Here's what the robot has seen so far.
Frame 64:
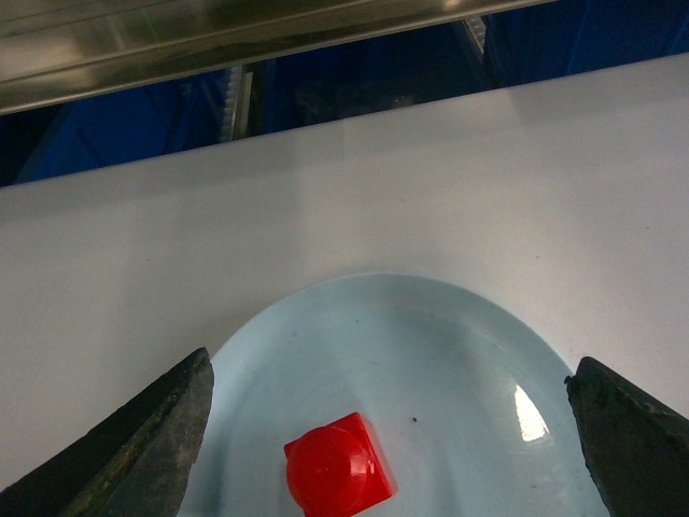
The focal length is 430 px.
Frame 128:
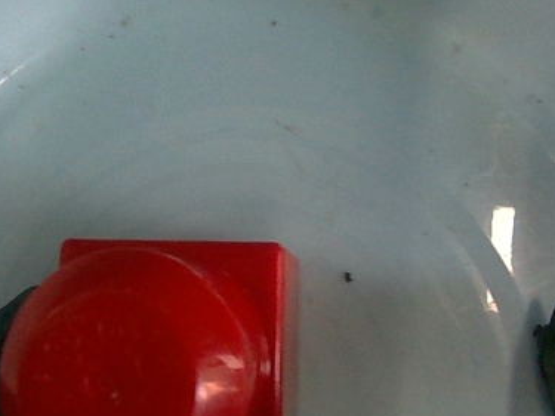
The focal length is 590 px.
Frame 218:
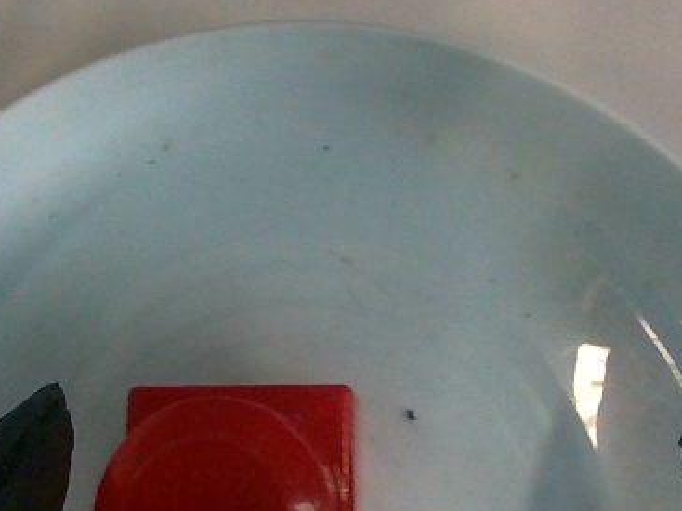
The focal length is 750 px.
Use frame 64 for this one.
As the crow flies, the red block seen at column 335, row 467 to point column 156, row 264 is 15.7 cm.
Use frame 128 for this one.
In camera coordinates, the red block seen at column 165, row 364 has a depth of 6.5 cm.
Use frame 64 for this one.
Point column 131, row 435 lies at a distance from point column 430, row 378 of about 14.6 cm.
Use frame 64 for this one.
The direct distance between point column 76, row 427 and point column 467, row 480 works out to 18.6 cm.
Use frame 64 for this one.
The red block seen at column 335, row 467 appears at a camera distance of 16.2 cm.
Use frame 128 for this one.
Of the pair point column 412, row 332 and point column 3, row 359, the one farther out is point column 412, row 332.
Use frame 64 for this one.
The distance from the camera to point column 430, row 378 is 19.5 cm.
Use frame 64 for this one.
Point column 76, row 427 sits 21.2 cm from the camera.
